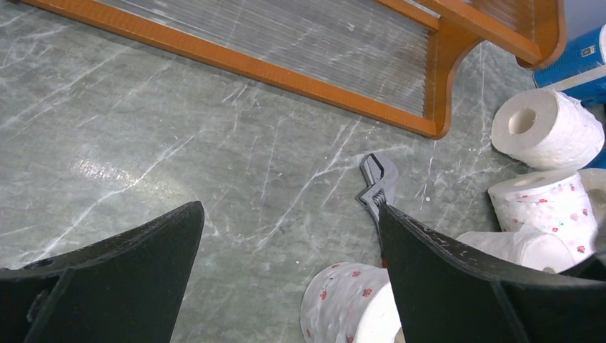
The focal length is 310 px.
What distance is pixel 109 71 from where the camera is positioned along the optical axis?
29.6 cm

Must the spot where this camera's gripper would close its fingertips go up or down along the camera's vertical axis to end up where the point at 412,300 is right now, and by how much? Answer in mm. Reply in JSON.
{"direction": "down", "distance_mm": 26}

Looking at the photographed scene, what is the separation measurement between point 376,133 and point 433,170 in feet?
0.348

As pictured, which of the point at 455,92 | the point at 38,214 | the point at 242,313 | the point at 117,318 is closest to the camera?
the point at 117,318

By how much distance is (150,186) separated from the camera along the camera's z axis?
29.5 centimetres

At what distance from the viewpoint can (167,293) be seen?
112 mm

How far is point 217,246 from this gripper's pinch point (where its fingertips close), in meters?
0.188

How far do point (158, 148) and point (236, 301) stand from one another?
0.172m

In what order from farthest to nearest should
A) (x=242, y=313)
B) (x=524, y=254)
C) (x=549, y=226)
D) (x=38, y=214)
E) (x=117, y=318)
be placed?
(x=549, y=226), (x=524, y=254), (x=242, y=313), (x=38, y=214), (x=117, y=318)

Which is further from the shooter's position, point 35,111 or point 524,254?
point 524,254

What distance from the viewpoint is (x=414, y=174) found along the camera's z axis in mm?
425

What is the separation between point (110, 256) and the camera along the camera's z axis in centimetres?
8.1

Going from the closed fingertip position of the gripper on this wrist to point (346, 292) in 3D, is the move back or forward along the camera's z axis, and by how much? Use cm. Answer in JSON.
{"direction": "forward", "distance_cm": 12.7}

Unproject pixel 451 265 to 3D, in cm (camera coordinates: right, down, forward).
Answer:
(3.8, 2.4, 7.9)

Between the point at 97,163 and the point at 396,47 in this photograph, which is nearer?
the point at 97,163

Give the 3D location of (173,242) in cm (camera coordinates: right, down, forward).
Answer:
(-4.9, 2.6, 11.6)

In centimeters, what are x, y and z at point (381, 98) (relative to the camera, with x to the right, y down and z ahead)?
(10.8, -10.1, 41.8)

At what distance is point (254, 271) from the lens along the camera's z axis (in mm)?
321

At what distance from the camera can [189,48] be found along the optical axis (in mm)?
306

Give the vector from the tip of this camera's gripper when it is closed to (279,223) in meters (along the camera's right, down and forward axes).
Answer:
(-0.019, 0.037, 0.190)

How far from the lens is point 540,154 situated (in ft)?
1.436

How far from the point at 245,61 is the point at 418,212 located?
0.292 meters

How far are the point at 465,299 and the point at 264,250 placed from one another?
27.4 cm

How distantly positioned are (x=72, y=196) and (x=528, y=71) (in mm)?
725

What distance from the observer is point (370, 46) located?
1.399ft

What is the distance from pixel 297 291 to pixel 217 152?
17.3cm

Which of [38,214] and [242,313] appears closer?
[38,214]
